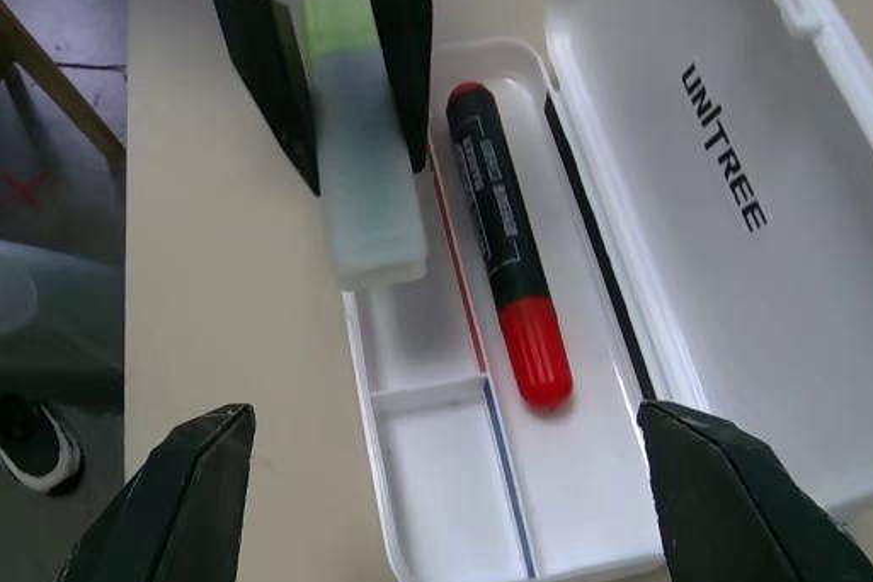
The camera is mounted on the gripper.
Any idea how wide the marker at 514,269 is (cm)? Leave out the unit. 1.6
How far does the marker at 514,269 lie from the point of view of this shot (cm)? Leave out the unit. 20.9
